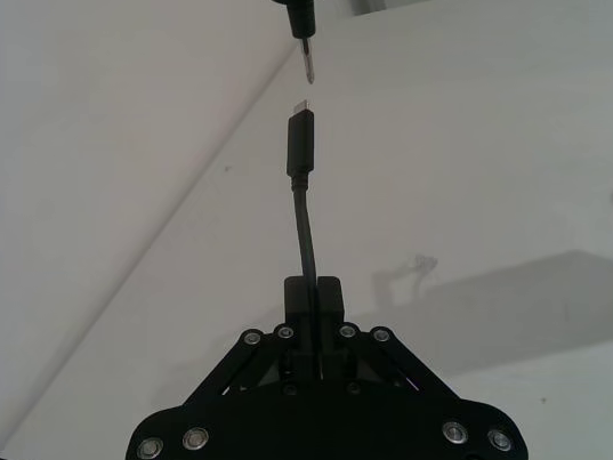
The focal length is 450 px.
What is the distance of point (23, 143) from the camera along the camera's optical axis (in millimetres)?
414

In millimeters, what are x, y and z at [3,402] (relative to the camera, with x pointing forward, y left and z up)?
(394, 273, -156)

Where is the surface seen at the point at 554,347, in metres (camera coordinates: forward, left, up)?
(0.275, -0.151, -0.072)

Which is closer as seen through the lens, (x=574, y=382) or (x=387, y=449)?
(x=387, y=449)

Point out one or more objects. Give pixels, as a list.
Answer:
- plug (299, 145)

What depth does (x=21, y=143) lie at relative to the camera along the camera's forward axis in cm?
41.3

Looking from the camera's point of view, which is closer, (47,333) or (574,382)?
(574,382)

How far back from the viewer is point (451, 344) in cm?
29.5

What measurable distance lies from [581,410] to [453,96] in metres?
0.379

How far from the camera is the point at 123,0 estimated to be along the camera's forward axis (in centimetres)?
48.5

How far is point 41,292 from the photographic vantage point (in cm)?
42.7

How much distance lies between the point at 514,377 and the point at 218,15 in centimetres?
58.1

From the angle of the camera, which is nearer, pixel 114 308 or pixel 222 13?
pixel 114 308

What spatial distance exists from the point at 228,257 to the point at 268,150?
0.180 m

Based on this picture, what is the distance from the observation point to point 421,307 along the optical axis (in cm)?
32.1

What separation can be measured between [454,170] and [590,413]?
9.40 inches

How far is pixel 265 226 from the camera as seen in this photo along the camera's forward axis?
1.477ft

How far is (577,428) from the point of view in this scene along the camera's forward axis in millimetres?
239
